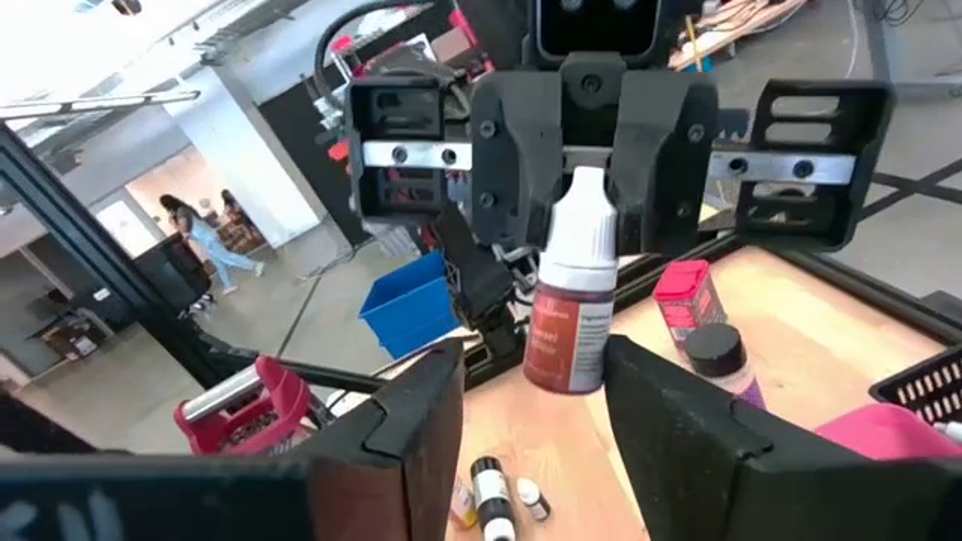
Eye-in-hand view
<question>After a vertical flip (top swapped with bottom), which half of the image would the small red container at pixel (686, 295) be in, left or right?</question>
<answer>right</answer>
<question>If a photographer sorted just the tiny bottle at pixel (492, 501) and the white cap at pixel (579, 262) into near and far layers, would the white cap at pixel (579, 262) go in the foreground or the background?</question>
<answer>the foreground</answer>
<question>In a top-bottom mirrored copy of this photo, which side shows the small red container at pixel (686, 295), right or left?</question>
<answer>right</answer>
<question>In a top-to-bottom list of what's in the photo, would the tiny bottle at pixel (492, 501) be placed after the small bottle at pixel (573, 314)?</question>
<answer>yes</answer>
